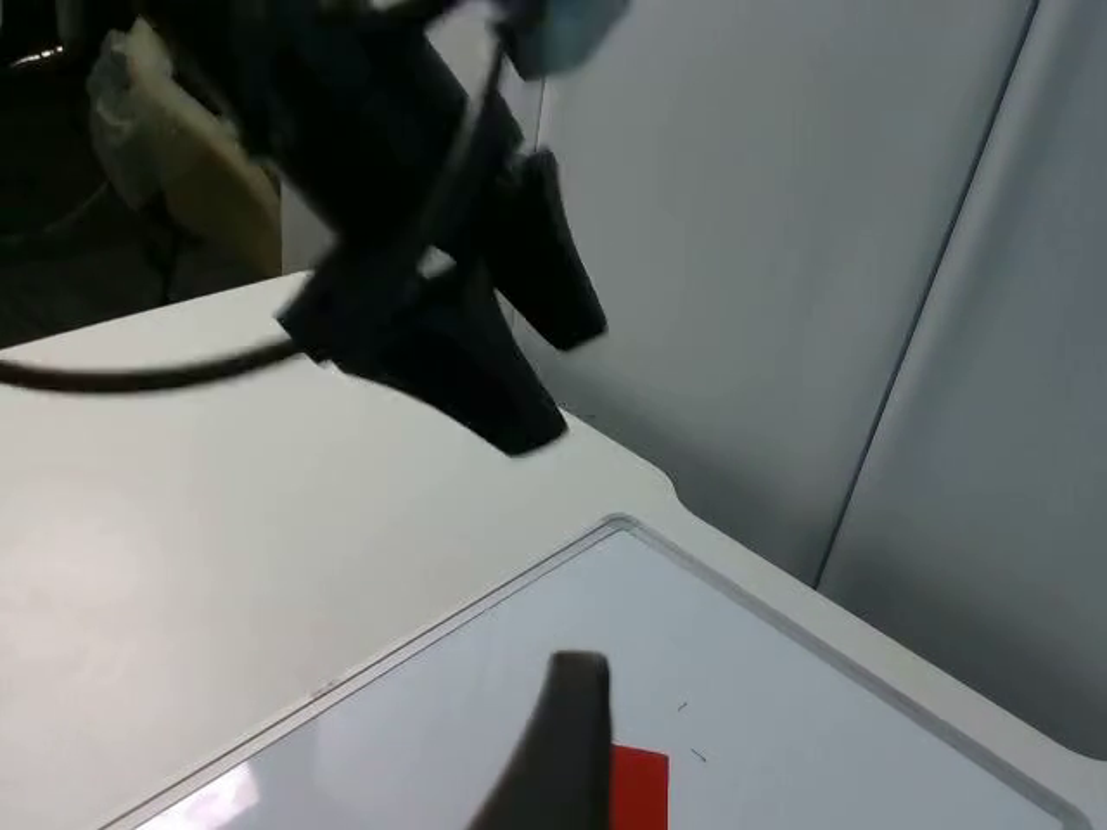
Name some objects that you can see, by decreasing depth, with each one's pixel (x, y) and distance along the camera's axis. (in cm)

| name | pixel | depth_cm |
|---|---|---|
| white whiteboard | [756, 730] | 68.0 |
| red block | [639, 792] | 50.1 |

